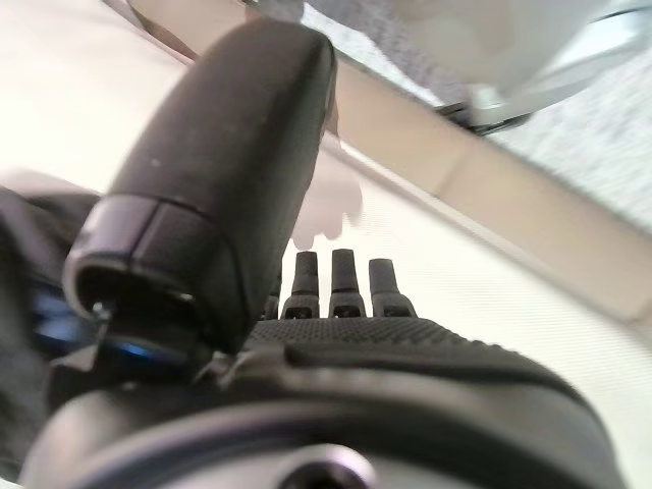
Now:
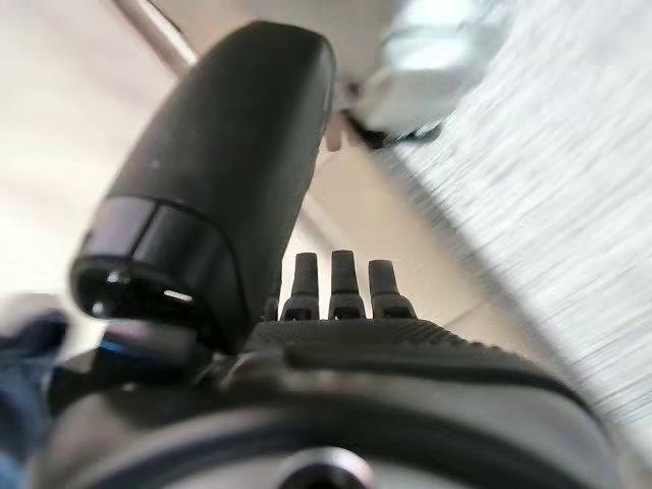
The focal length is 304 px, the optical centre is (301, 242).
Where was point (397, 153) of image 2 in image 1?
[495, 141]
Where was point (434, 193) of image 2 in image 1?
[552, 167]
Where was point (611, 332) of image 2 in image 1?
out of view
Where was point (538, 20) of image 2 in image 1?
out of view
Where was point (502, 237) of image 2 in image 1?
[650, 190]
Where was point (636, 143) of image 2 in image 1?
out of view
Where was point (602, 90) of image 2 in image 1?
out of view
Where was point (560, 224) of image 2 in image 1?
out of view
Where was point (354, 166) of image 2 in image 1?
[489, 164]
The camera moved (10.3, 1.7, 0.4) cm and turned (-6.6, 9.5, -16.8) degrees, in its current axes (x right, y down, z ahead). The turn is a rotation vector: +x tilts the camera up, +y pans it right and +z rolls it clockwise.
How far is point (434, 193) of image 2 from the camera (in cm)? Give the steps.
Same point in image 1: (552, 167)
Lens distortion: small
Corrected for the turn = (552, 167) rotated by (6.6, -9.5, 16.8) degrees = (495, 203)
Shift in x = 495 − 434 = 61 px
Pixels from centre = 495 − 301 = 194 px
Depth = (focal length × move right − pixels from centre × move ahead) / shift = (304 × 10.3 − 194 × 0.4) / 61 = (3131.2 − 77.6) / 61 = 3053.6 / 61 = 50.1 cm
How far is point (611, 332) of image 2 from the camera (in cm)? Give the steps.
Same point in image 1: out of view, so can't triangulate
Depth by eye ≈ 49.5 cm
